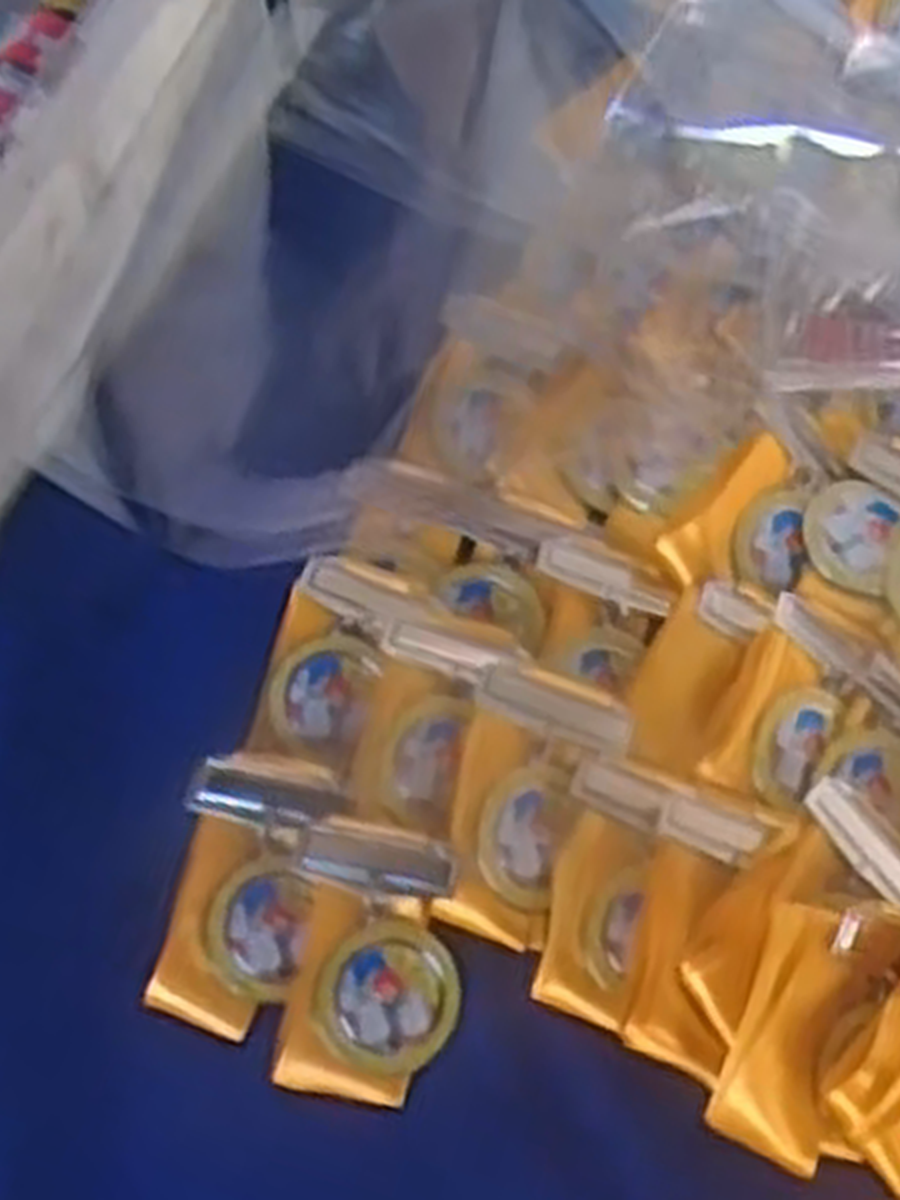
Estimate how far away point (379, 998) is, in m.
0.40
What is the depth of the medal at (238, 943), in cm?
41.7
